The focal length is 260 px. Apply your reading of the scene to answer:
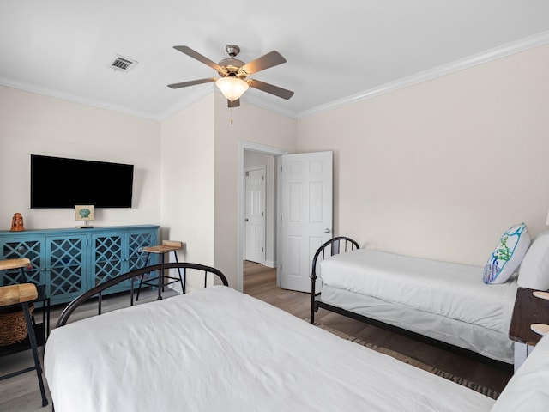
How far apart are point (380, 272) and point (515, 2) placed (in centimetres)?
232

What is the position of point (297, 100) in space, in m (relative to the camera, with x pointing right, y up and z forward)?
(0.33, 1.51, 3.81)

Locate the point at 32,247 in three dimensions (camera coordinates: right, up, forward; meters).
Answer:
(-2.79, -0.48, 3.05)

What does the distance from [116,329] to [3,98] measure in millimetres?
3650

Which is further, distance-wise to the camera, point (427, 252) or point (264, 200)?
point (264, 200)

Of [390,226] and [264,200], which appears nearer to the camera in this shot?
[390,226]

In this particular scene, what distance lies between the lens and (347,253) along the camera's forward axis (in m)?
3.13

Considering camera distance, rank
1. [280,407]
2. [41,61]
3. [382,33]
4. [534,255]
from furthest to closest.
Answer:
1. [41,61]
2. [382,33]
3. [534,255]
4. [280,407]

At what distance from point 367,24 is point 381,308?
8.06 ft

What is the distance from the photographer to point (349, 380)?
95cm

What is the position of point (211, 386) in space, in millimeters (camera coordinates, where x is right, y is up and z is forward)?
(-219, -626, 917)

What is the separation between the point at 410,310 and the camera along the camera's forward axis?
88.0 inches

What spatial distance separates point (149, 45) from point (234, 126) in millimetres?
1302

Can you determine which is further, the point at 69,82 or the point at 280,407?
the point at 69,82

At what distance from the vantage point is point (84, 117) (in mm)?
3701

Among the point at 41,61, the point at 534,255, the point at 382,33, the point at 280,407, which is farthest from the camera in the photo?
the point at 41,61

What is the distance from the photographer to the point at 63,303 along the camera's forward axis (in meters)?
3.29

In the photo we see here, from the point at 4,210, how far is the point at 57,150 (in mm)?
926

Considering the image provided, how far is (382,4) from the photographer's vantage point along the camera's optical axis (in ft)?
6.53

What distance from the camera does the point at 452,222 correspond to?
2.85 m

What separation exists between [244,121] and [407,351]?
320 centimetres

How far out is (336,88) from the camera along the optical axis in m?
3.42

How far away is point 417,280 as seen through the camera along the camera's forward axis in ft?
7.30
